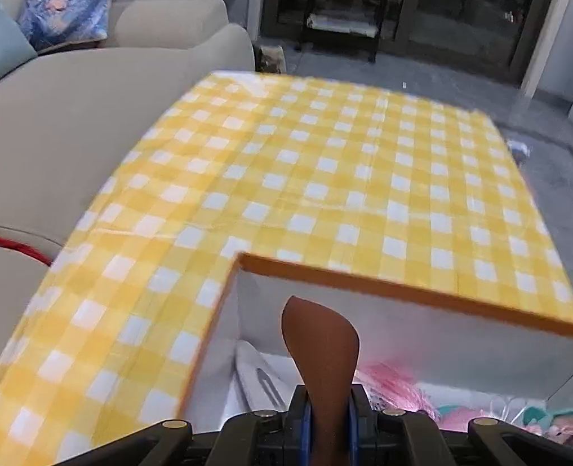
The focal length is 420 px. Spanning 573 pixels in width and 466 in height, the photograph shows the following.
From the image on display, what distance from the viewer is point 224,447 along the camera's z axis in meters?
0.078

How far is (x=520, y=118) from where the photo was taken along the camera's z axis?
191.7 cm

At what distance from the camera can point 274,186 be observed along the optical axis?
53.0 cm

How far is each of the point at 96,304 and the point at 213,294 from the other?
0.117 metres

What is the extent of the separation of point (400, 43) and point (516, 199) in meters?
2.090

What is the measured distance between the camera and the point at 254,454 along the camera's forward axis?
80 millimetres

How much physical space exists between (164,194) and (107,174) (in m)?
0.124

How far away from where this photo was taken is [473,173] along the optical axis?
60.6 cm

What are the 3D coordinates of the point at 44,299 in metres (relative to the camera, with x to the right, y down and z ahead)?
(-0.248, 0.058, 0.375)

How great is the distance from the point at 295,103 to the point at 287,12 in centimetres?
196.8

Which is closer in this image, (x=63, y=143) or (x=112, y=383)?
(x=112, y=383)

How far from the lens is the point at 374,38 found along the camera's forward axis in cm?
212.4

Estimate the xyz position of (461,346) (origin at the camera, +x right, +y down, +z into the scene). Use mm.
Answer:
(131, 84, 290)

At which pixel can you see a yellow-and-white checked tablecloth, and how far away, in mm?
[332, 172], 563 mm

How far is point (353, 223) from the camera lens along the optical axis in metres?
0.487

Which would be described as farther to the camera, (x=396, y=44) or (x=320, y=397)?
(x=396, y=44)

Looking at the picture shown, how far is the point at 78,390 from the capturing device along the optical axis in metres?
0.308

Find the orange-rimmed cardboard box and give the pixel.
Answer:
[422, 297]

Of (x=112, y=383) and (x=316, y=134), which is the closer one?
(x=112, y=383)
